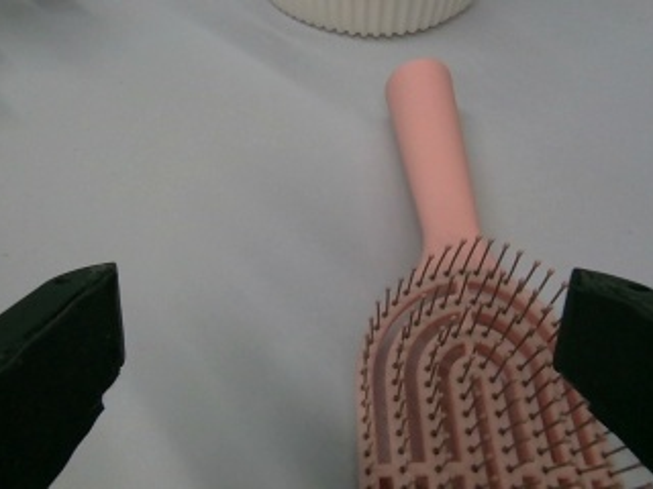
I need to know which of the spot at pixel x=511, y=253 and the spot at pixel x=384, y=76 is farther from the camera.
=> spot at pixel x=384, y=76
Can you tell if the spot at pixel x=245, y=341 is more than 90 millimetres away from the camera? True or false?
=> True
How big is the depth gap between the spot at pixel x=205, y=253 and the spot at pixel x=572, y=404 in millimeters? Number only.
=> 44
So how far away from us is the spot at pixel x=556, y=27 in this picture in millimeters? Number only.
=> 261
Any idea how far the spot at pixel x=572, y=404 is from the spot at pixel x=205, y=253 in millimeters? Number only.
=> 137
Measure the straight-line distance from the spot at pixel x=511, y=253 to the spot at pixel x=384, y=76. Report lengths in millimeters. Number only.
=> 121
